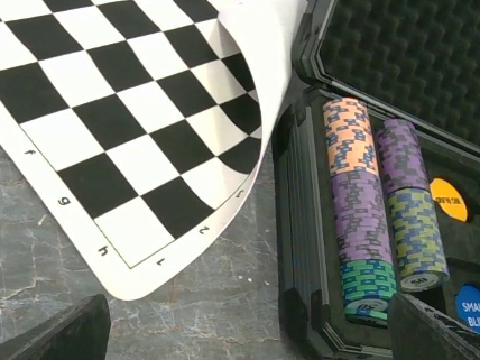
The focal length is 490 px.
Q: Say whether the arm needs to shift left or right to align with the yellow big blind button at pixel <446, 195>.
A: Right
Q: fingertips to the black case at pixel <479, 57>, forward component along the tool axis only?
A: 13.5 inches
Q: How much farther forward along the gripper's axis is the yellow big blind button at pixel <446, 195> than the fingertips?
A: 9.2 inches
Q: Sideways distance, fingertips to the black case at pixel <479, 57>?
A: Right 8.5 inches
